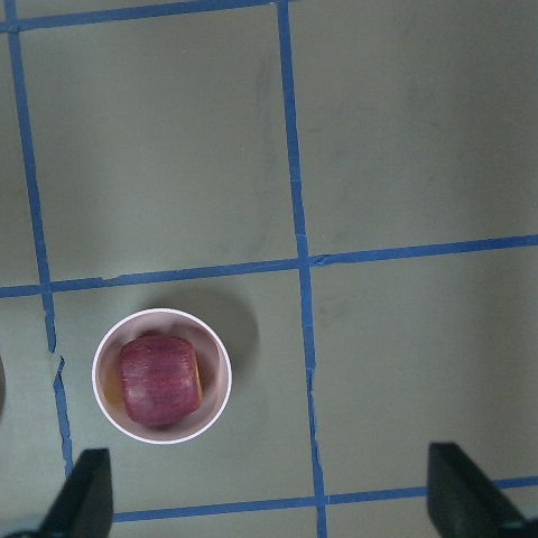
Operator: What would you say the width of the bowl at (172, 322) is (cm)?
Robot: Something like 11.9 centimeters.
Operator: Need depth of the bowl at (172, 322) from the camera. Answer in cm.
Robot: About 47.4 centimeters.
